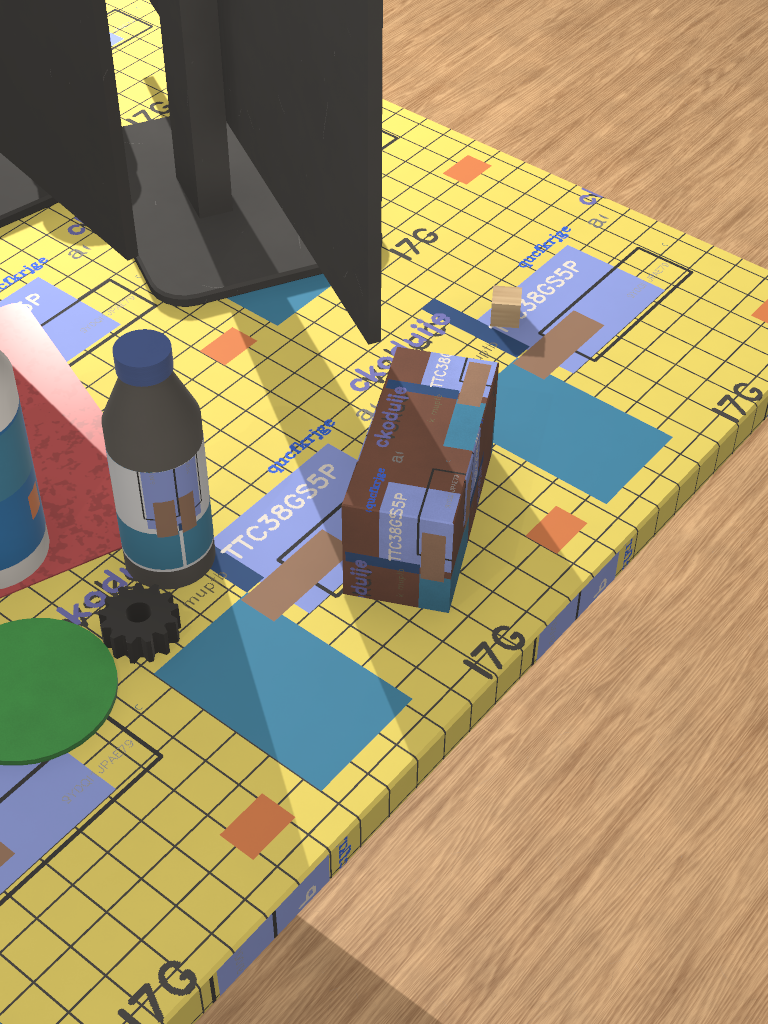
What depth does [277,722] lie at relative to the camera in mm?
847

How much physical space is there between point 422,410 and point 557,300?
8.98 inches

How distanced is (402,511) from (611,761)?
883 millimetres

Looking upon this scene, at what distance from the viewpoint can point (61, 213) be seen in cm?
116.1

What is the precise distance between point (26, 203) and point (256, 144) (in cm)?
20.6

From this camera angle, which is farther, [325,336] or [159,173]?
[159,173]

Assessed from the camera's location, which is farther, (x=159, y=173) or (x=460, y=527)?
(x=159, y=173)

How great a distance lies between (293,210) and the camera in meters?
1.006

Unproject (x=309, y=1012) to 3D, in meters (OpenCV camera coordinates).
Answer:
(-0.069, 0.461, 1.471)

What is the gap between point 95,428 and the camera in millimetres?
1002

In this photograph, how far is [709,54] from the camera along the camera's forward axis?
264.2 centimetres

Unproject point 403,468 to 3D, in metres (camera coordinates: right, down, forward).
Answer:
(0.011, -0.024, 0.875)

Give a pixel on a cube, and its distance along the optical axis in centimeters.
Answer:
(506, 306), 106.2 centimeters

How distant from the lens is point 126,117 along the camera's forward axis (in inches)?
49.16

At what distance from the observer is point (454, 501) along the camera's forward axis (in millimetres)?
858

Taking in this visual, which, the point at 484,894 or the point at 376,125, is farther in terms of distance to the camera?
the point at 484,894

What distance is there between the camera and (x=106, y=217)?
965mm

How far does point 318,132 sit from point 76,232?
0.973ft

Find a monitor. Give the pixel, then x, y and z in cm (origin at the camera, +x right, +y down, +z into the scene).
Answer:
[293, 135], at (-5.4, -22.6, 96.0)
